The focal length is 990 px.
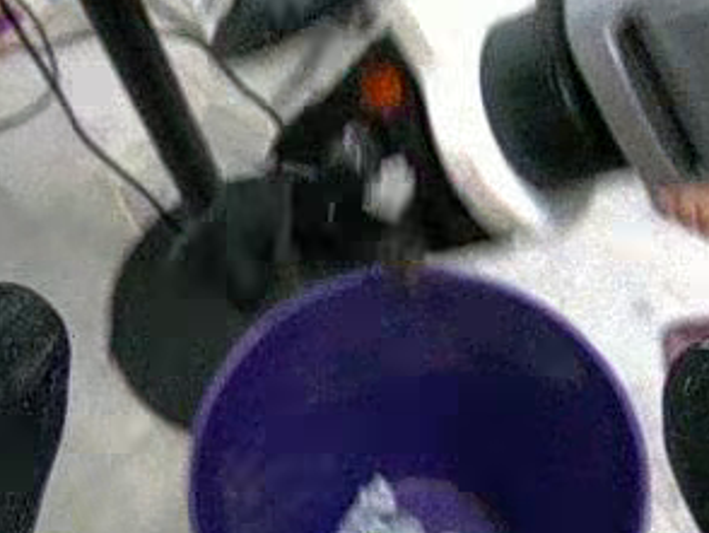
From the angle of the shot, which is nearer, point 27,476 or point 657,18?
point 27,476

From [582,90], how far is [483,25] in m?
0.029

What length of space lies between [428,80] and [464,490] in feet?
2.023

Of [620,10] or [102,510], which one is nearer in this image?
[620,10]

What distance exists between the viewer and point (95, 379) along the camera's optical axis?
918mm

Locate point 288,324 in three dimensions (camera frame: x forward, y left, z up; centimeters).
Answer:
(62.8, 4.3, -3.7)

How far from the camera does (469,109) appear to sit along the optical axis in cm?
23.7

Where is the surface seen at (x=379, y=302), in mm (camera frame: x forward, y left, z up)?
(647, -16, -24)

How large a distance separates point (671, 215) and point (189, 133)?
1.560 ft

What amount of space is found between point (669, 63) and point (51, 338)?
6.11 inches

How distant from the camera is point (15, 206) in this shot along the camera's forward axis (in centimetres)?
101.8

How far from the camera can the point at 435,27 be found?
0.235 meters

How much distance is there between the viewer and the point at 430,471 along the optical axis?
0.811 m

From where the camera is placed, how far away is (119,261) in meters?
0.975

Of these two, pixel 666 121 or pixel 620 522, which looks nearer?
pixel 666 121

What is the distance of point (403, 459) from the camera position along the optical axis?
80.3cm

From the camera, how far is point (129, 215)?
1.000 metres

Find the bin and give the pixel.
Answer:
(259, 442)
